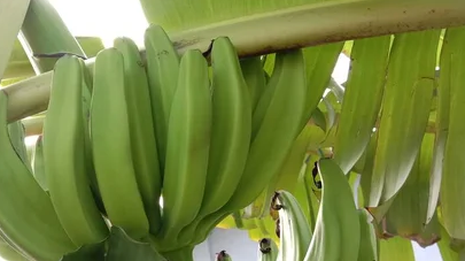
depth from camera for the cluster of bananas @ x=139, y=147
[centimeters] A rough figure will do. The cluster of bananas @ x=139, y=147 sits about 78 centimeters away.
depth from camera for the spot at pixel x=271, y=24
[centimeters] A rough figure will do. The spot at pixel x=271, y=24 sits about 87 centimeters away.
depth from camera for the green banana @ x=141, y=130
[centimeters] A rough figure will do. The green banana @ x=141, y=130 sits about 78 centimeters away.
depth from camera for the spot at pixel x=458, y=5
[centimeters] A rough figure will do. The spot at pixel x=458, y=5 sits about 86 centimeters away.
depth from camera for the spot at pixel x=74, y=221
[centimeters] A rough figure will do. The spot at pixel x=74, y=221 sits about 76 centimeters away.
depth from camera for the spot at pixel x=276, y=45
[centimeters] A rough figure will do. The spot at pixel x=276, y=45 sits about 86 centimeters away.
